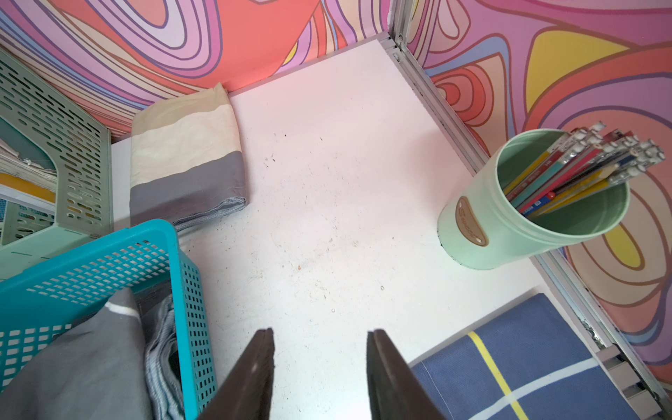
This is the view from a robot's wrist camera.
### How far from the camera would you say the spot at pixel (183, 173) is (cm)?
44.2 centimetres.

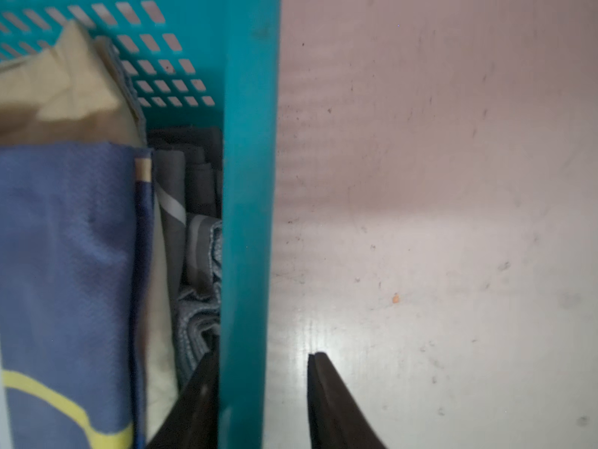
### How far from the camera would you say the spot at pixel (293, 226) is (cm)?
17.0 centimetres.

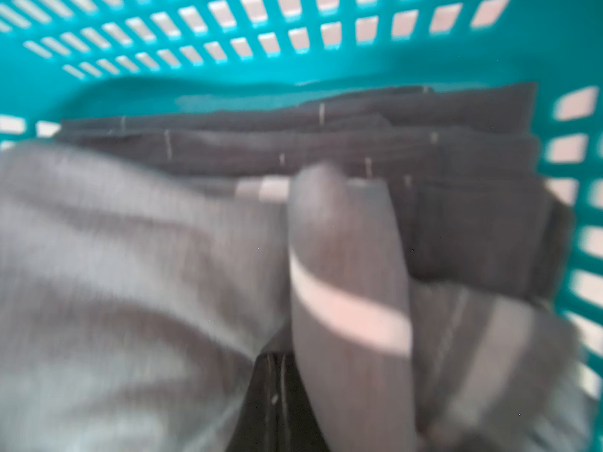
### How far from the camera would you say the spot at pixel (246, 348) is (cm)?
8.9 centimetres.

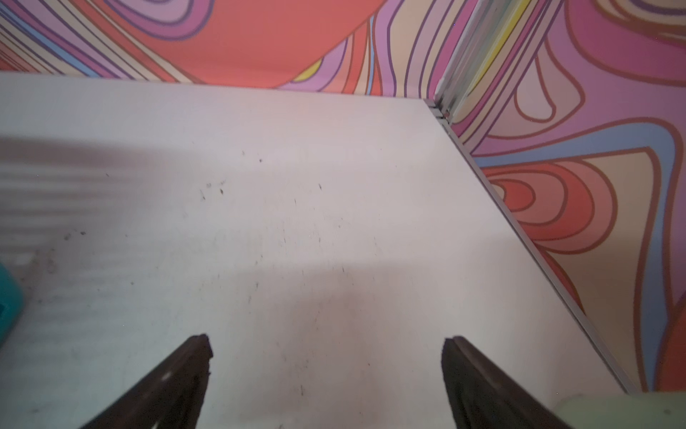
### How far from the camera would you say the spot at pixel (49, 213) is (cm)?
18.4 centimetres.

